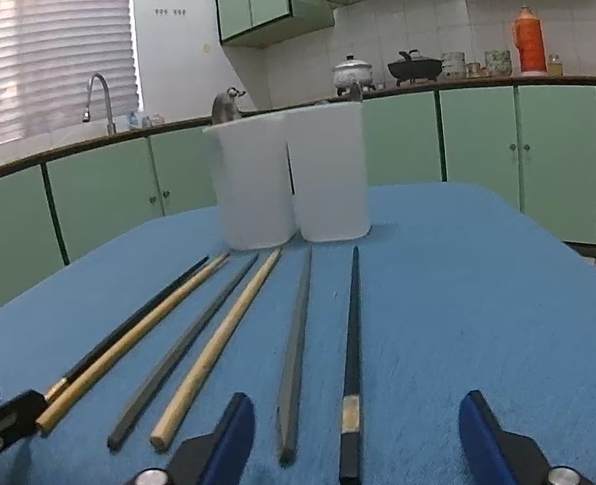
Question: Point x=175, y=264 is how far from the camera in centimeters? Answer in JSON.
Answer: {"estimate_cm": 38.9}

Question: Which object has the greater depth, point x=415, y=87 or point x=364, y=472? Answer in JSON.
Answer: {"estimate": "point x=415, y=87"}

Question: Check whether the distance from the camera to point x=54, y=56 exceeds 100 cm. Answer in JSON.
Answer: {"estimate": true}

